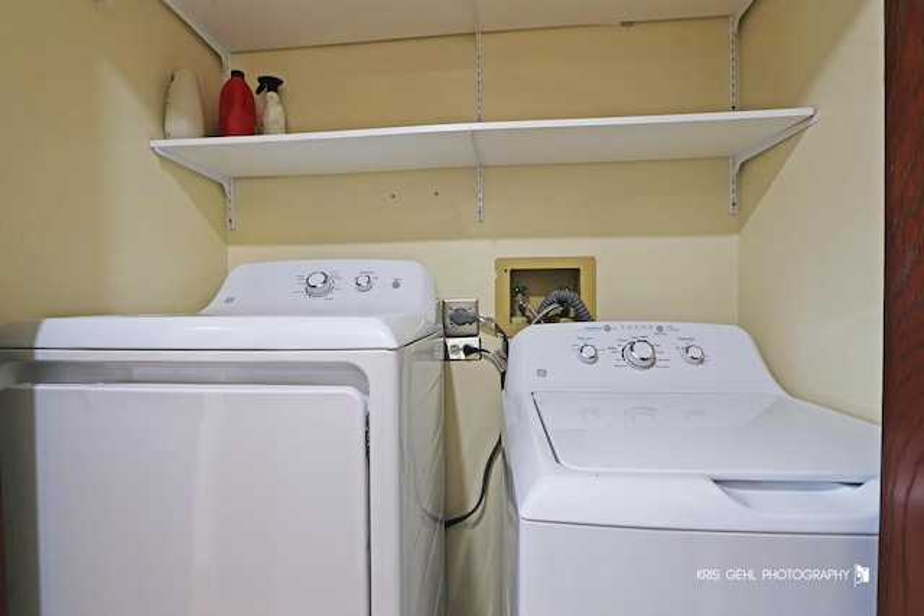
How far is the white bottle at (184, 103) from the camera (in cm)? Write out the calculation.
Edge pixels: (184, 68), (184, 138)
Physical span ≈ 19.4 cm
Span in the image = 138 − 68 = 70 px
Focal length ≈ 440 px
Distance from the camera = focal length × physical span ÷ span in the image = 440 × 19.4 ÷ 70 = 121.9 cm
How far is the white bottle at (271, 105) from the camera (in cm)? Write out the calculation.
Edge pixels: (268, 75), (273, 134)
Physical span ≈ 18.2 cm
Span in the image = √((273 − 268)² + (134 − 75)²) = 59 px
Distance from the camera = focal length × physical span ÷ span in the image = 440 × 18.2 ÷ 59 = 135.7 cm
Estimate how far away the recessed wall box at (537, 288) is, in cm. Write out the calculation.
Edge pixels: (494, 296), (596, 296)
Physical span ≈ 32.9 cm
Span in the image = 596 − 494 = 102 px
Distance from the camera = focal length × physical span ÷ span in the image = 440 × 32.9 ÷ 102 = 141.9 cm
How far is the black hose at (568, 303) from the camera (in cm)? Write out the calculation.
Edge pixels: (537, 317), (593, 318)
Physical span ≈ 17.3 cm
Span in the image = √((593 − 537)² + (318 − 317)²) = 56 px
Distance from the camera = focal length × physical span ÷ span in the image = 440 × 17.3 ÷ 56 = 135.9 cm
